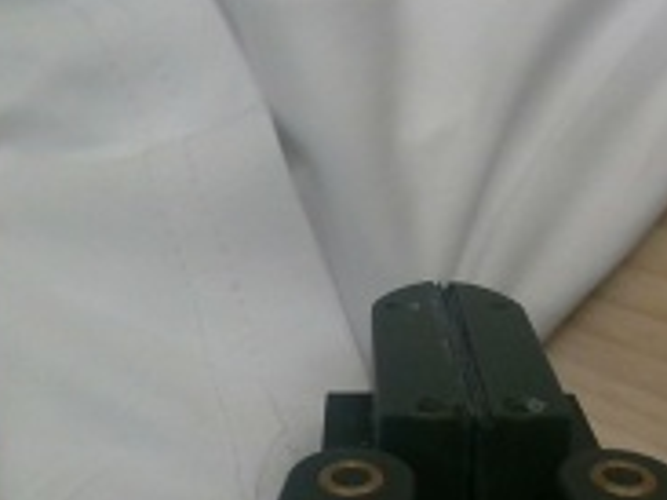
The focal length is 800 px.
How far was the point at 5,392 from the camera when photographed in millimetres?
99

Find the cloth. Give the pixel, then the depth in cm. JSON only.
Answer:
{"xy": [151, 282], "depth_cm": 10.5}

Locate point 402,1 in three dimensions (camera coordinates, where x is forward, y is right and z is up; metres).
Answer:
(0.134, 0.012, 0.041)

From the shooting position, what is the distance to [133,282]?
10.5 cm

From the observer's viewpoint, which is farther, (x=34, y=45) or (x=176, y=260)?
(x=34, y=45)

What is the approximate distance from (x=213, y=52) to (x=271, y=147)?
0.074ft

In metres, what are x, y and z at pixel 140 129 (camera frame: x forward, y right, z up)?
(0.121, -0.028, 0.018)

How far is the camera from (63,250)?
109 mm

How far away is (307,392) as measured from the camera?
0.096m

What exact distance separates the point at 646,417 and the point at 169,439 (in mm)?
68

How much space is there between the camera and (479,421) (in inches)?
2.85

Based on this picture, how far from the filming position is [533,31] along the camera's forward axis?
0.406 ft

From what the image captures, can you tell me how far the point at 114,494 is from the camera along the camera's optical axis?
9.1 cm

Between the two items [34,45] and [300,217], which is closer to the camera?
[300,217]

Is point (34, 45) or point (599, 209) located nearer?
point (599, 209)

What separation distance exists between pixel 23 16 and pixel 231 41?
4.2cm

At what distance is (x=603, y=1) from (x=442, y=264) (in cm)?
5.5

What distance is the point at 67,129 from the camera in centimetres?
12.3
